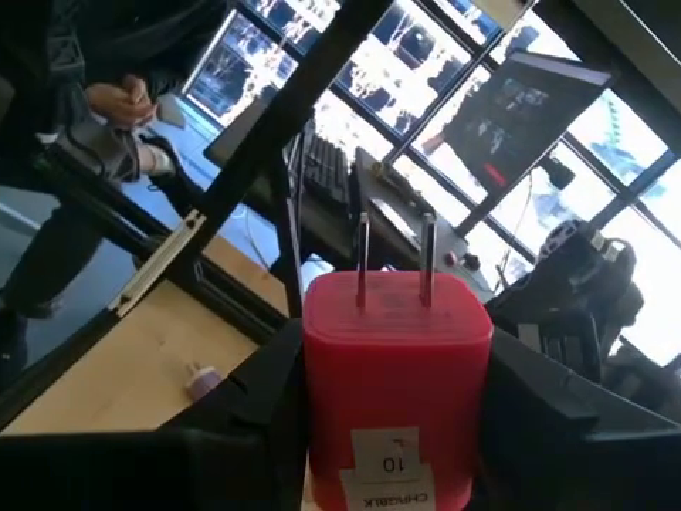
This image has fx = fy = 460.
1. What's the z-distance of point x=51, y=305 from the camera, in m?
I'd say 1.207 m.
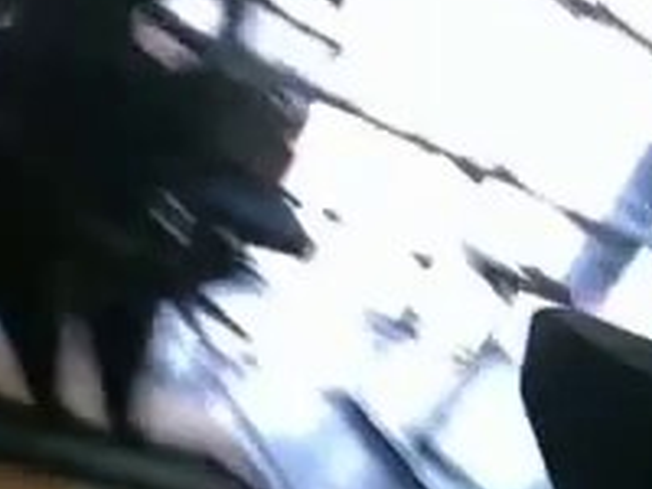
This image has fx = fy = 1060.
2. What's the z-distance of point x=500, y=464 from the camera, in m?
I'd say 3.894 m.
